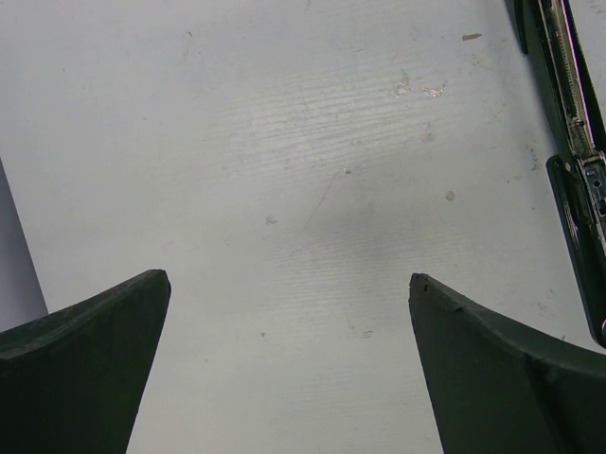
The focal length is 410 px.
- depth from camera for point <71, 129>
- It's about 34.0 centimetres away.
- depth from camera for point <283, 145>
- It's about 31.5 centimetres away.
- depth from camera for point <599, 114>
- It's about 25.5 centimetres away.
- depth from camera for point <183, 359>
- It's about 36.5 centimetres away.
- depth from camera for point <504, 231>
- It's about 30.1 centimetres away.
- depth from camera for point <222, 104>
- It's about 31.7 centimetres away.
